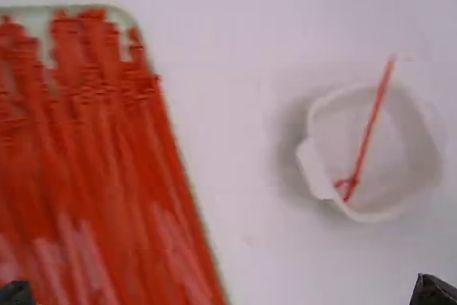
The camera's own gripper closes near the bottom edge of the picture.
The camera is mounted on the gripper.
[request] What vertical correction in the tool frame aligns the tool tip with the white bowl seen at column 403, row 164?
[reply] Shift 142 millimeters down.
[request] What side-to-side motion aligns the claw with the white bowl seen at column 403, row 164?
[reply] About 226 millimeters right, I think.
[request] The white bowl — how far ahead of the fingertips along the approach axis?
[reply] Something like 352 millimeters.
